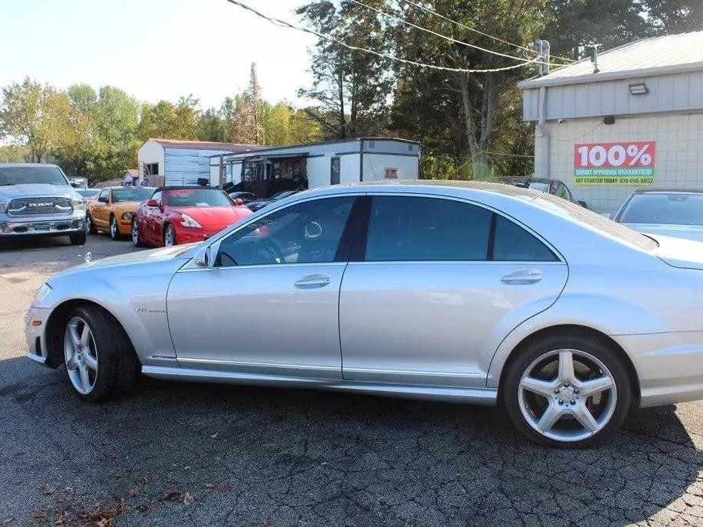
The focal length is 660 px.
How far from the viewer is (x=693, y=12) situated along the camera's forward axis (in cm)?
3382

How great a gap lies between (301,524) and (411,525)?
51cm

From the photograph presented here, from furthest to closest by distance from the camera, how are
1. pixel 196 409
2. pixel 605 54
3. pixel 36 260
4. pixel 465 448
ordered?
pixel 605 54, pixel 36 260, pixel 196 409, pixel 465 448

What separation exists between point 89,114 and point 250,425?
266ft

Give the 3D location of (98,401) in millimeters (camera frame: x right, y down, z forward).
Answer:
(-1767, 965, 4654)

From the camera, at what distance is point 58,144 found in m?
60.0

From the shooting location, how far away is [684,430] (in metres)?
3.99

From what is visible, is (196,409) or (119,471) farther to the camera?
(196,409)

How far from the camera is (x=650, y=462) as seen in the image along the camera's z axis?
3571 mm

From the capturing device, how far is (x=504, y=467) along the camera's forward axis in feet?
11.7

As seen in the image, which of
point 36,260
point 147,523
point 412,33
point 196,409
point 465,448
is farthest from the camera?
point 412,33

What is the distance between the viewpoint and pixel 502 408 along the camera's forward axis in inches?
172

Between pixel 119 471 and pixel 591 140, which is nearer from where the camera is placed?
pixel 119 471

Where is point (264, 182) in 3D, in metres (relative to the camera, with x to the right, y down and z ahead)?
(-3.72, -3.45, 28.17)

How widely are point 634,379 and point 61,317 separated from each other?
3.92 m

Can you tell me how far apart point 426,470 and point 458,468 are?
0.59 ft

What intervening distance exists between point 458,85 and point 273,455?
3078 cm

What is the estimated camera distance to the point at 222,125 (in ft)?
252

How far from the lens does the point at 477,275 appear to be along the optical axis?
374 cm

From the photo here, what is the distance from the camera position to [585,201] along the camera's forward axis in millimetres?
13811

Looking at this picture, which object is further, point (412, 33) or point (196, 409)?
point (412, 33)

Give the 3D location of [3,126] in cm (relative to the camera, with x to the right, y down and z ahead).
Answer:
(-3010, -1189, 5782)

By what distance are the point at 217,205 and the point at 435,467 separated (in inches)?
442
